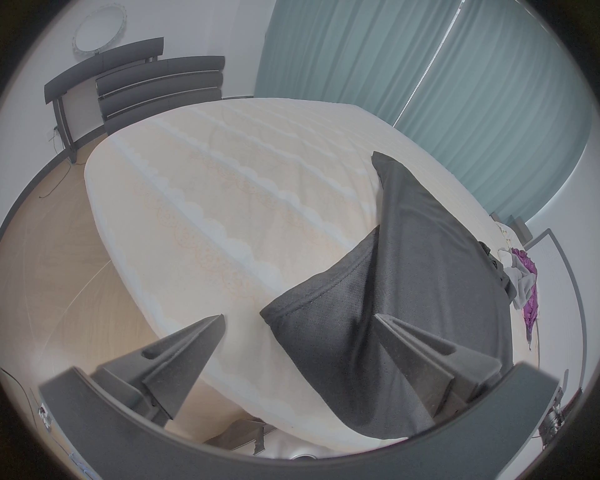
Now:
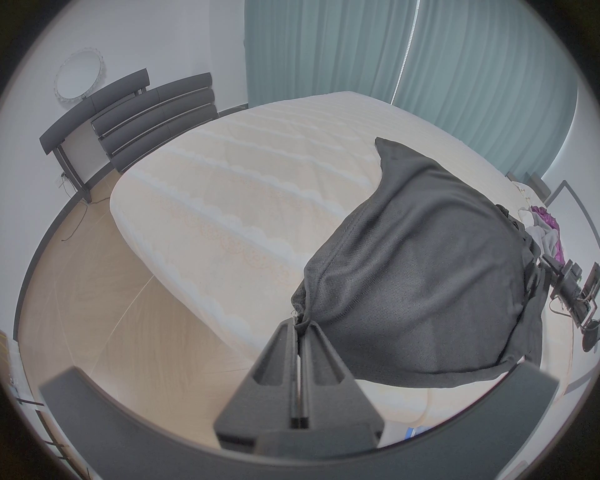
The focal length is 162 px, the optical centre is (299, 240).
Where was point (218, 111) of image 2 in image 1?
[223, 96]
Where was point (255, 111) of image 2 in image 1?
[255, 102]
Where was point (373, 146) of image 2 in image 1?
[368, 160]
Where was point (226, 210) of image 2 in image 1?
[190, 196]
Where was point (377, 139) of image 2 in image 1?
[374, 153]
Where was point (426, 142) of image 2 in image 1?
[419, 169]
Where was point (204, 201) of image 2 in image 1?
[170, 182]
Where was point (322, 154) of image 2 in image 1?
[312, 157]
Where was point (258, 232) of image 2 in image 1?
[218, 229]
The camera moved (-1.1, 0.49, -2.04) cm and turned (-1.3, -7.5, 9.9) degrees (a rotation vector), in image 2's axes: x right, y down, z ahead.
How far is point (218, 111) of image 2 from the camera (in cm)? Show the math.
Match in image 1: (223, 96)
Lens distortion: too large to triangulate
Estimated depth ≈ 143.0 cm
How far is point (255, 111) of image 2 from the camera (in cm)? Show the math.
Match in image 1: (255, 102)
Lens distortion: too large to triangulate
Estimated depth ≈ 37.2 cm
